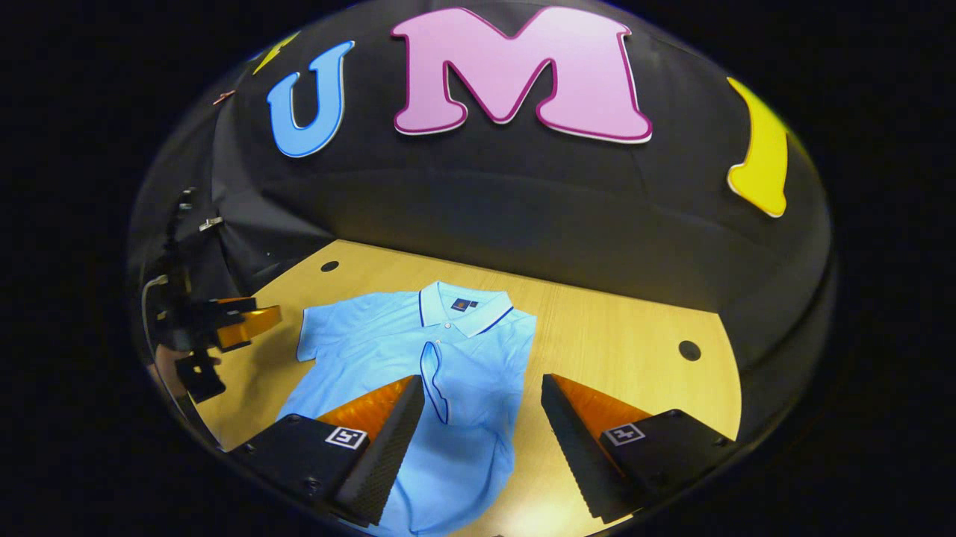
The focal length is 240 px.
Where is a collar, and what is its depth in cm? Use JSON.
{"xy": [479, 319], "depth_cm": 39.1}
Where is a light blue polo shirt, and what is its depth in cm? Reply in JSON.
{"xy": [446, 333], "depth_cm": 37.0}
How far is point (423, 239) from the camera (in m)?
0.515
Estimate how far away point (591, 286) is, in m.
0.446
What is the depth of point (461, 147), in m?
0.301
